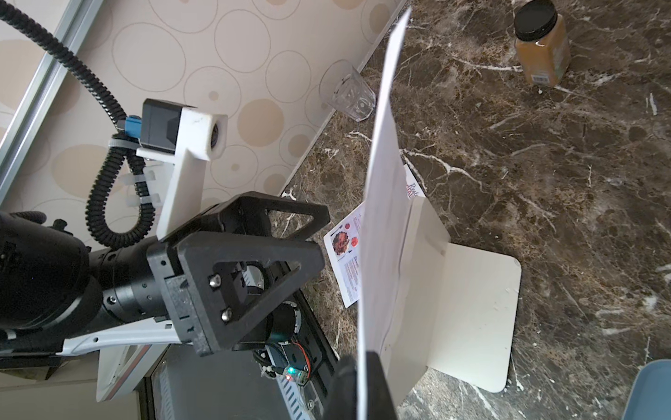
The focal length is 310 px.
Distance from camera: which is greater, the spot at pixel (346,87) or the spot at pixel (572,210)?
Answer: Farther: the spot at pixel (346,87)
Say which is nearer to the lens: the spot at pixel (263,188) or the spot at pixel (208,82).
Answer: That's the spot at pixel (208,82).
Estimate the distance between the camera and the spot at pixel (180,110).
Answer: Maybe 0.212 metres.
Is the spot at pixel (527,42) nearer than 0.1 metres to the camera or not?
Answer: No
